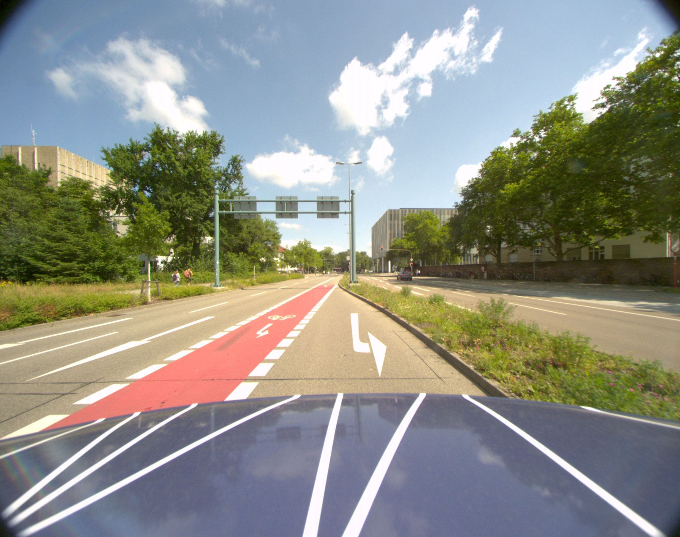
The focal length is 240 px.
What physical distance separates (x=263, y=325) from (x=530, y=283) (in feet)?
87.6

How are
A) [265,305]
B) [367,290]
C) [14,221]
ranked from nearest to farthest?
[265,305] < [367,290] < [14,221]

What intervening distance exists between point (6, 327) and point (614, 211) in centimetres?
3753

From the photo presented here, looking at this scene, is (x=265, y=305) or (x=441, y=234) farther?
(x=441, y=234)

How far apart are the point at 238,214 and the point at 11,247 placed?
1682 centimetres

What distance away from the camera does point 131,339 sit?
631 cm

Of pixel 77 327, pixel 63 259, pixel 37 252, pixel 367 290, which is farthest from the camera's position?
pixel 63 259

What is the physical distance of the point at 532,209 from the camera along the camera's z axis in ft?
68.6

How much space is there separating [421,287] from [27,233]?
32.4 meters

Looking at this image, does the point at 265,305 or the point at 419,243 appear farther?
the point at 419,243

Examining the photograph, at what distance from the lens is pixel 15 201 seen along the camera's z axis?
20422 millimetres

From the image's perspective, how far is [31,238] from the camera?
19.2m

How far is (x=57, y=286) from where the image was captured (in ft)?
56.7

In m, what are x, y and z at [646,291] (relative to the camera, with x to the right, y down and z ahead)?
(19.33, 1.47, 15.29)

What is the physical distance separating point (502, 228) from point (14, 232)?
4673 cm

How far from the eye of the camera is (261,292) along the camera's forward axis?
1880 centimetres

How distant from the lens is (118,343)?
612cm

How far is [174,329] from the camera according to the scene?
7428 mm

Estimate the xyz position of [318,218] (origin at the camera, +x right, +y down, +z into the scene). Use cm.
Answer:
(-177, -395, 1947)

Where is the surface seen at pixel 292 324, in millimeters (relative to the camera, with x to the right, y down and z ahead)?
(-1469, 1743, 7489)

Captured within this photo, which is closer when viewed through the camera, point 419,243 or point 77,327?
point 77,327

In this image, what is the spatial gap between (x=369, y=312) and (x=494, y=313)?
420cm

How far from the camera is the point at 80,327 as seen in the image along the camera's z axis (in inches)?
323
